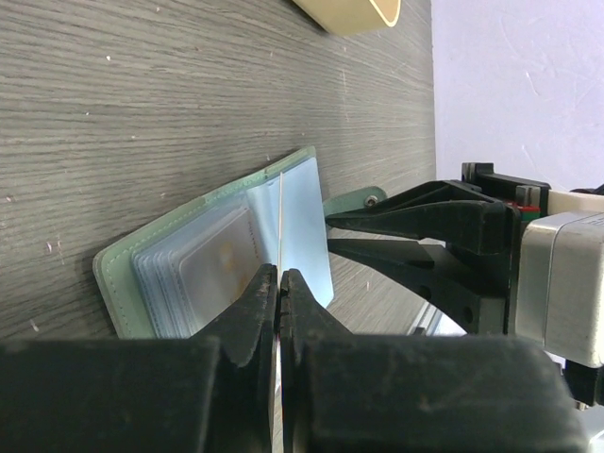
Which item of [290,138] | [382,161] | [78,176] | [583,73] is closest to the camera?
[78,176]

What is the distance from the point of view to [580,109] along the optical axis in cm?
57.7

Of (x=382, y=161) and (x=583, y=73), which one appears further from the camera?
(x=583, y=73)

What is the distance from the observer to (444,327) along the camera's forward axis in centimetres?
65.8

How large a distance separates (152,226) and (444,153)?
1.965 feet

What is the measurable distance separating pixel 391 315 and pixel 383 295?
3.6 cm

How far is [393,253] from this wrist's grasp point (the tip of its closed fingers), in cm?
10.7

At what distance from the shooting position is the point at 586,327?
11.9cm

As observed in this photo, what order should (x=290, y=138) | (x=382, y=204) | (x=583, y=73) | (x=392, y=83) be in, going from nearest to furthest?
(x=290, y=138) → (x=382, y=204) → (x=392, y=83) → (x=583, y=73)

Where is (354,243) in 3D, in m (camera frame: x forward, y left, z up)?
(0.254, -0.032, -0.010)

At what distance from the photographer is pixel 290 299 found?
109 millimetres

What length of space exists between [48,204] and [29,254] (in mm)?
15

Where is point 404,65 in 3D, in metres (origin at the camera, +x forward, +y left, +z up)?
(0.473, -0.117, 0.185)

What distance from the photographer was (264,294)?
113mm

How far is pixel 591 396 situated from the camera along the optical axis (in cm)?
12.7

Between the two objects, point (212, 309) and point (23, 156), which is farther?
point (212, 309)

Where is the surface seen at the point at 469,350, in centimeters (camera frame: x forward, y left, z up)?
(3.4, -1.4, -1.0)

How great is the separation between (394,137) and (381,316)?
186 mm

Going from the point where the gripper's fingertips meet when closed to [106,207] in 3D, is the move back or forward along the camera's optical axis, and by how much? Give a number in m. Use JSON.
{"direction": "back", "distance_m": 0.021}

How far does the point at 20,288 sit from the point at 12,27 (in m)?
0.069

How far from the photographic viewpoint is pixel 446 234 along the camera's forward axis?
19.8cm

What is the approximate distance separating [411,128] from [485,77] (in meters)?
0.206

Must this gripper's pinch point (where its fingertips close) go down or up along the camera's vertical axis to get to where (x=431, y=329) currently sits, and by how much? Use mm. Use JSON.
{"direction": "down", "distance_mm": 132}

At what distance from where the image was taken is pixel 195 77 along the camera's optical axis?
0.165 meters

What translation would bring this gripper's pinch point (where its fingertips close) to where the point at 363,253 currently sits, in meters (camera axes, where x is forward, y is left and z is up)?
(0.096, -0.046, 0.003)

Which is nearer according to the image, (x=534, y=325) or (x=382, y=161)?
(x=534, y=325)

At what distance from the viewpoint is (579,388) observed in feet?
0.424
